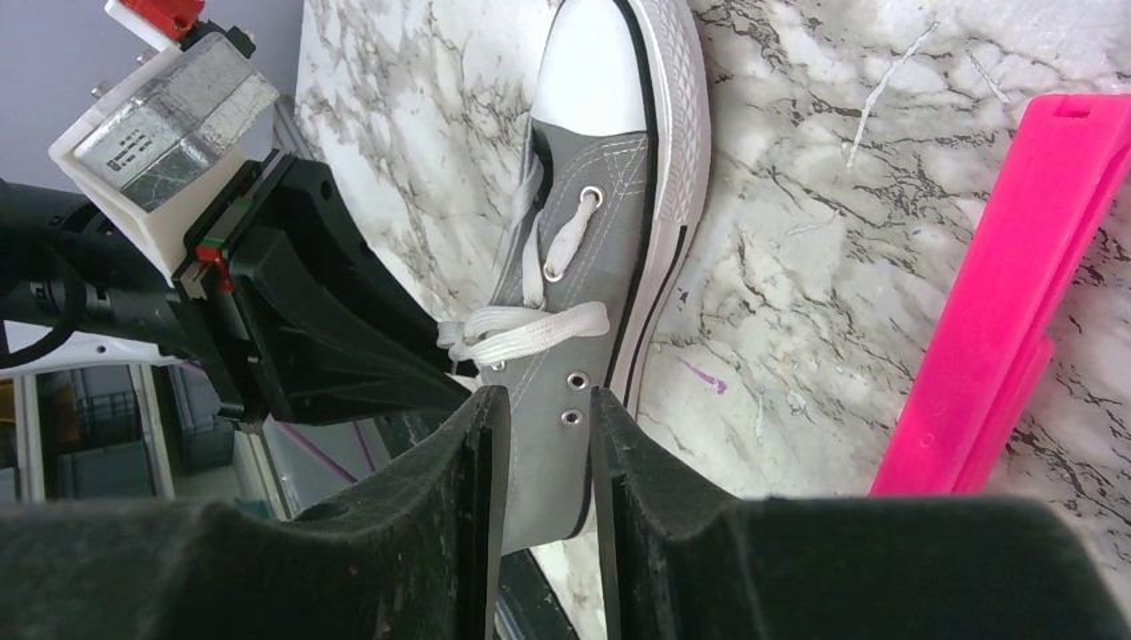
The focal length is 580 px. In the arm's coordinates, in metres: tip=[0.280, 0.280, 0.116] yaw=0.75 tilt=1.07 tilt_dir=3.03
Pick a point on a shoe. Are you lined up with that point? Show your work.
Shoe: pixel (606, 212)
Going straight down, the gripper lands at: (768, 347)
Error right in the picture ≈ -0.041 m
Error up in the picture ≈ 0.050 m
Picture right, in the arm's axes = (cos(yaw), sin(yaw)) = (cos(0.75), sin(0.75)) = (0.732, 0.682)
Picture up, in the arm's axes = (-sin(yaw), cos(yaw)) = (-0.682, 0.732)
Move = error right × picture right + error up × picture up = -0.041 × (0.732, 0.682) + 0.050 × (-0.682, 0.732) = (-0.064, 0.009) m
Goal = tip + move = (0.280, 0.280) + (-0.064, 0.009) = (0.216, 0.289) m
Length of the move = √((-0.064)² + 0.009²) = 0.065 m
Lined up (within 0.02 m)? 0.065 ≥ 0.02, so no
